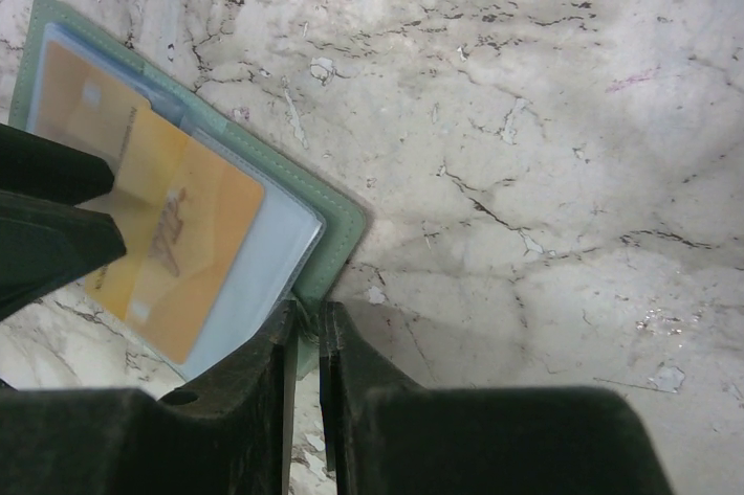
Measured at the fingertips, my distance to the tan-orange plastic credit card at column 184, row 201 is 0.058 metres.
